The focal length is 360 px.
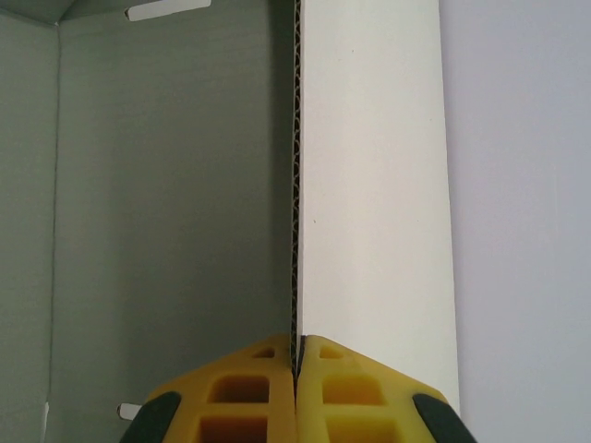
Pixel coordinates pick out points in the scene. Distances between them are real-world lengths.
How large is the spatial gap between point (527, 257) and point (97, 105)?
475 millimetres

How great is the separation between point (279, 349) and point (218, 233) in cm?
5.7

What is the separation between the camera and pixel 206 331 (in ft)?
0.416

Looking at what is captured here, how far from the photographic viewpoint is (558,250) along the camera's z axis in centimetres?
41.4

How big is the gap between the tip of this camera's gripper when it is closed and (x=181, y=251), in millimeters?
62

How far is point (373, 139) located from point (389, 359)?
212 millimetres

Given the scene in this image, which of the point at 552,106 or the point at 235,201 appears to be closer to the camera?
the point at 235,201

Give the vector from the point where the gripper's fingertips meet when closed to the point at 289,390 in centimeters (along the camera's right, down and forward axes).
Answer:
(-0.2, -0.5, -2.9)

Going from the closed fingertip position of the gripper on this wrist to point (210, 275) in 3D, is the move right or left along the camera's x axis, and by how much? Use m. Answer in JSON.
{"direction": "left", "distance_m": 0.032}

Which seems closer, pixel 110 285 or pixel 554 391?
pixel 110 285

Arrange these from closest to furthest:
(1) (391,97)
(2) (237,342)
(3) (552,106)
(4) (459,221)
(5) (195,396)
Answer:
(5) (195,396), (2) (237,342), (1) (391,97), (3) (552,106), (4) (459,221)

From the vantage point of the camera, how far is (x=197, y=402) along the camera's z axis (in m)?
0.061

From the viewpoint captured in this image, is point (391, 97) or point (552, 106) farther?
point (552, 106)

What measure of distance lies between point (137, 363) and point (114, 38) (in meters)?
0.126

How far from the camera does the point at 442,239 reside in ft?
1.524

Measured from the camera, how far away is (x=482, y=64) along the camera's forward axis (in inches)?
17.78

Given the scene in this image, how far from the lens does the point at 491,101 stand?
0.449m

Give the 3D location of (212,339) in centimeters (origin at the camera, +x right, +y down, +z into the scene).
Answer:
(-3.0, 4.1, 12.6)

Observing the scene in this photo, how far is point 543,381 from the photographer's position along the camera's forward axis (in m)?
0.439

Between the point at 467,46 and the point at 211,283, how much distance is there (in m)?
0.486

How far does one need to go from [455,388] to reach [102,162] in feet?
1.730

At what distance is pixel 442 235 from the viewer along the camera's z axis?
1.524ft

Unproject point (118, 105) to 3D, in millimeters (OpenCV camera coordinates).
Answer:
(-69, -45, 139)

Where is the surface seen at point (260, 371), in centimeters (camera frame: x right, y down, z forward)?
(-0.7, 3.0, 7.2)

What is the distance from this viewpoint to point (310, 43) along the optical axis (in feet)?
0.873

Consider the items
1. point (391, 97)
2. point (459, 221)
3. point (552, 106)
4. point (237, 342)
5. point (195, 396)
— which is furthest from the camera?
point (459, 221)

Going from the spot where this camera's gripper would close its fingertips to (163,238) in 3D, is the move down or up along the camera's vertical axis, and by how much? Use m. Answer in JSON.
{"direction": "up", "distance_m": 0.029}
